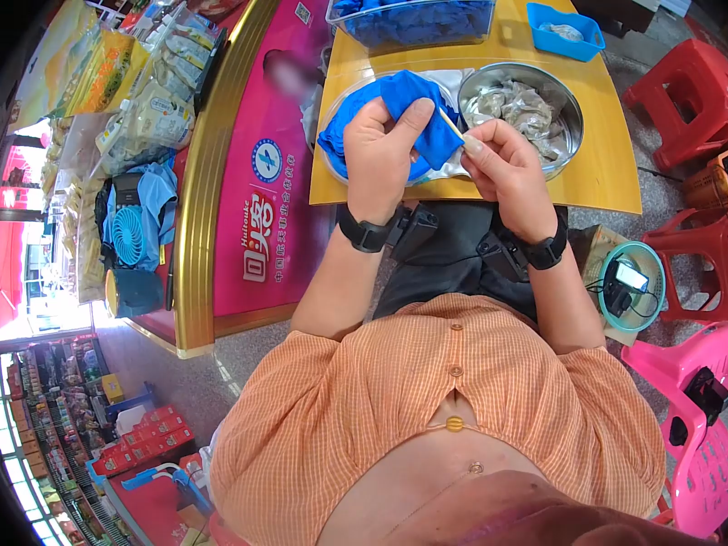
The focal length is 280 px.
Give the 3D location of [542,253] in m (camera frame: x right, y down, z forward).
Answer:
(0.179, -0.021, 0.239)

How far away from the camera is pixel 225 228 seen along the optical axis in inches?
16.68

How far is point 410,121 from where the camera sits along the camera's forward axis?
0.706 feet

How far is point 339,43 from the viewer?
469 millimetres

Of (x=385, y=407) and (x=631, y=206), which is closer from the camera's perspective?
(x=385, y=407)

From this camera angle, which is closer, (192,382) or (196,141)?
(196,141)

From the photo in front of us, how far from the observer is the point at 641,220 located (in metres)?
0.59

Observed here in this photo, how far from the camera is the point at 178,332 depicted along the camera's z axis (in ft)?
1.10

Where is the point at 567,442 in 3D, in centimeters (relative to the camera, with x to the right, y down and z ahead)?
(15.7, 13.3, 14.4)

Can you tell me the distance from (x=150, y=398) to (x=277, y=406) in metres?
2.09

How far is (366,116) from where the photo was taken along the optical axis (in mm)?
223

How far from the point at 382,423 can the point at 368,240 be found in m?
0.17

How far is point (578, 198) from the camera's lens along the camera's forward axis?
12.88 inches

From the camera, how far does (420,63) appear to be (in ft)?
1.38

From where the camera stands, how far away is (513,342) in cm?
25.1

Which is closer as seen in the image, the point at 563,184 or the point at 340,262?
the point at 340,262

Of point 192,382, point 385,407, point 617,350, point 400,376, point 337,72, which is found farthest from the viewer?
point 192,382

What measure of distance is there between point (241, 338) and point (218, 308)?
86.7cm

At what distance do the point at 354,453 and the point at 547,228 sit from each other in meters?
0.26

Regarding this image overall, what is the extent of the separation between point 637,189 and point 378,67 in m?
0.54

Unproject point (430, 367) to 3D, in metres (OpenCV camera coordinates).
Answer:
(0.062, 0.088, 0.245)

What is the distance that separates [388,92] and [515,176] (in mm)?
134

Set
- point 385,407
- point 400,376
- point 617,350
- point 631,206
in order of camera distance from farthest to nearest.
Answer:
point 617,350
point 631,206
point 400,376
point 385,407
